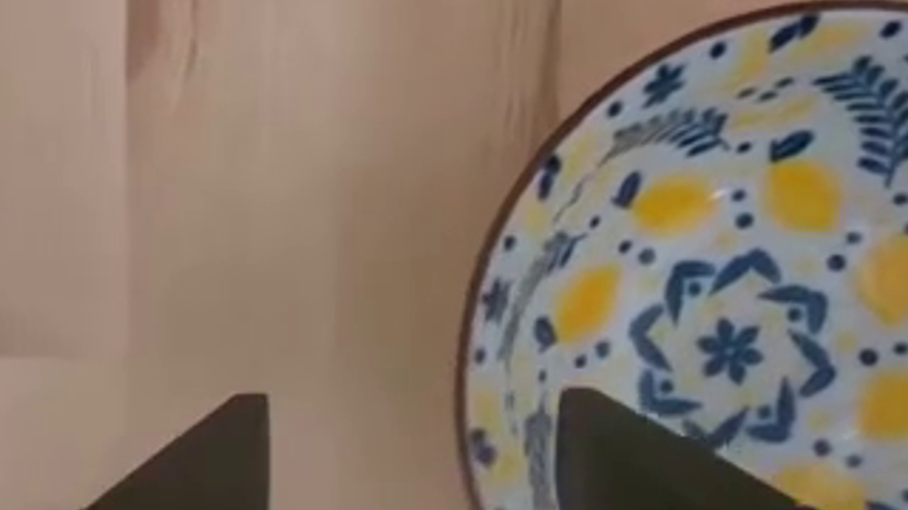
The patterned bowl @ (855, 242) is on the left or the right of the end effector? right
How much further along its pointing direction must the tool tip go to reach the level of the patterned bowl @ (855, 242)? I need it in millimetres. 75 mm
